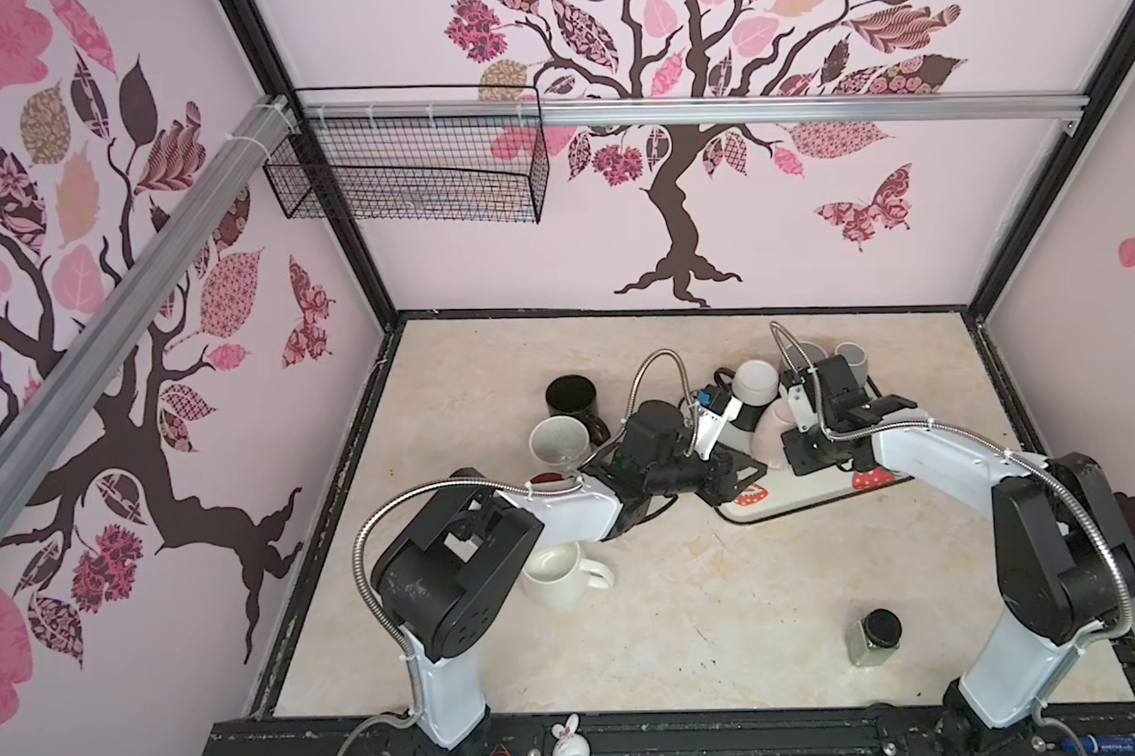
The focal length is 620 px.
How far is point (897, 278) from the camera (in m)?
1.232
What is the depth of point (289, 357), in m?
0.947
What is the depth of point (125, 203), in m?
0.654
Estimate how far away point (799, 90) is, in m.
0.949
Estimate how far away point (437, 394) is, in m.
1.108
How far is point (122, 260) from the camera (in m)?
0.649
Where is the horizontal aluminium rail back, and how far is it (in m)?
(661, 109), 0.945 m
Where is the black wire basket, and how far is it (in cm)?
(379, 153), 96.2 cm
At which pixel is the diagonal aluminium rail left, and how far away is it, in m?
(271, 123), 0.845 m
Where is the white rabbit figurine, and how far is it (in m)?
(572, 747), 0.736 m
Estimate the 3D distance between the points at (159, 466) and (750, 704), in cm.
76.1
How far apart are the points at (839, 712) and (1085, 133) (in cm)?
92.1
